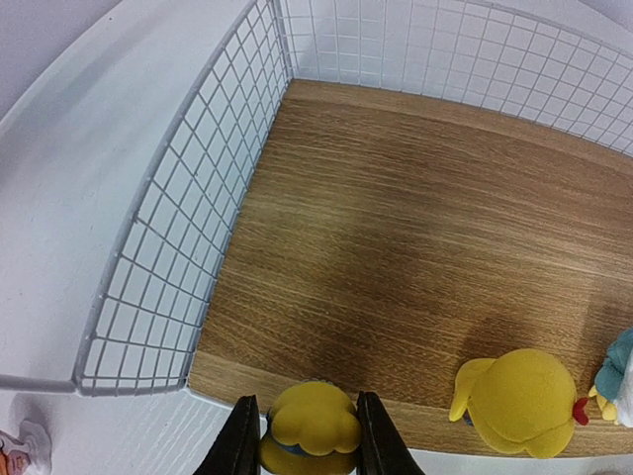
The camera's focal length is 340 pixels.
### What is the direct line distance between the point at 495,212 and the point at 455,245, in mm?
~31 mm

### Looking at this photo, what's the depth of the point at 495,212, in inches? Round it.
~6 in

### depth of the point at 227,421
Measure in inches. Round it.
~3 in

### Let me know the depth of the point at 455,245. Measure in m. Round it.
~0.15 m

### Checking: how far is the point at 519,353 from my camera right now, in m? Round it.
~0.10 m

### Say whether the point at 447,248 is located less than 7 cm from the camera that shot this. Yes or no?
no

